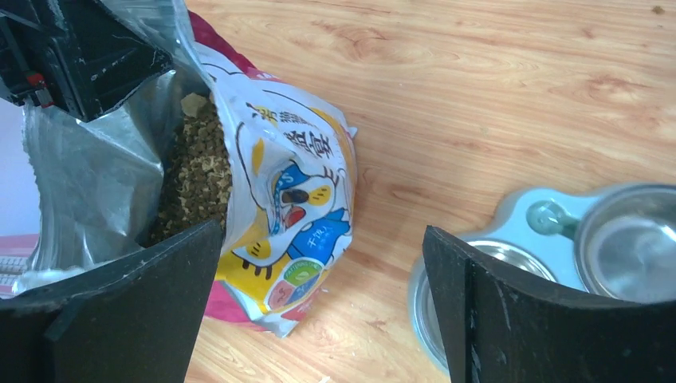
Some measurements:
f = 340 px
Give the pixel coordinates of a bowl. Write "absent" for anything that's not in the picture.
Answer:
(629, 239)
